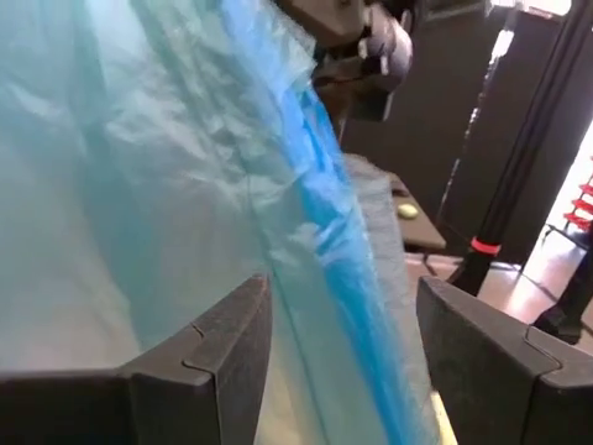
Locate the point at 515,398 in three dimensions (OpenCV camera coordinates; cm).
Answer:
(3.5, 2.8, 6.2)

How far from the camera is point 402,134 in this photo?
98.91 inches

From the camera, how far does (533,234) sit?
10.055 feet

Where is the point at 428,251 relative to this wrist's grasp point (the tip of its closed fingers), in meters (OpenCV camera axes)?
(0.342, 0.059, 0.960)

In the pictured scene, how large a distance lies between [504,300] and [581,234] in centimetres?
154.1

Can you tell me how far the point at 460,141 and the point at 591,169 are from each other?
78.69 inches

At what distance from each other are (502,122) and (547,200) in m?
0.927

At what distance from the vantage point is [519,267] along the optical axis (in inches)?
124.34

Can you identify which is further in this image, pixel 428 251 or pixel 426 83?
pixel 426 83

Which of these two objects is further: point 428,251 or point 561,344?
point 428,251

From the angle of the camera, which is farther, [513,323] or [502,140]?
[502,140]

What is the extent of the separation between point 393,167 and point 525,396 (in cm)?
264.2

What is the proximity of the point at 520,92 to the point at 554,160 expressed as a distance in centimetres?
76.3

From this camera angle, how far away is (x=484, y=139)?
251.5 cm

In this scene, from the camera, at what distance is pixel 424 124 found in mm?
2491

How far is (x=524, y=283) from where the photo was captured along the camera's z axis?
9.504 feet

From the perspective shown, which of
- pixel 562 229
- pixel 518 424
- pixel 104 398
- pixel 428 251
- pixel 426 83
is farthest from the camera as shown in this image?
pixel 562 229

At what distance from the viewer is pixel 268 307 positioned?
0.314 feet

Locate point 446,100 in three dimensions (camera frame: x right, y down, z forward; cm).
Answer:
(93.0, -75.4, 243.6)

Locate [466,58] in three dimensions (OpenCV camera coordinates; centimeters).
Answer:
(101.4, -97.7, 233.9)

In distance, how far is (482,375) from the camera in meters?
0.071

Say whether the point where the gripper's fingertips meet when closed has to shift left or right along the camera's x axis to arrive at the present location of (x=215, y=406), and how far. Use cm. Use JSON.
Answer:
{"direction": "left", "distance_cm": 2.7}

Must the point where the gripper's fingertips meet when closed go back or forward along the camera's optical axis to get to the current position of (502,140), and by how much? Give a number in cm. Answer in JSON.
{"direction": "forward", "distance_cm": 240.7}

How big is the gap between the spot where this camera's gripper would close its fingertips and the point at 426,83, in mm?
2562

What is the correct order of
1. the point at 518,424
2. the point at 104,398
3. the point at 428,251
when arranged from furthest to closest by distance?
the point at 428,251 → the point at 518,424 → the point at 104,398

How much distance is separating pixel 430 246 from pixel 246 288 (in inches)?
40.64

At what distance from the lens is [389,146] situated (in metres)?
2.544
